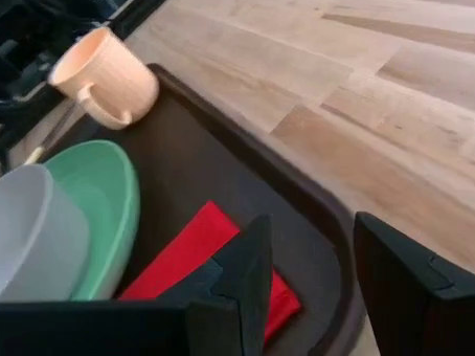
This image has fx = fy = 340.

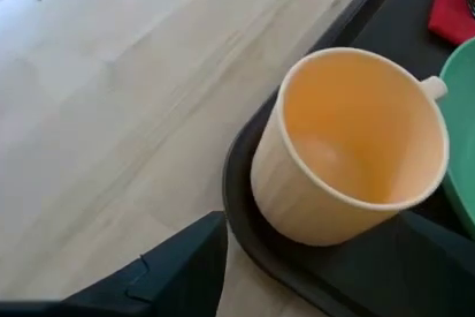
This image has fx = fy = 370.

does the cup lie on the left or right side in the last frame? right
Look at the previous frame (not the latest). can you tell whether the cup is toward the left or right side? left
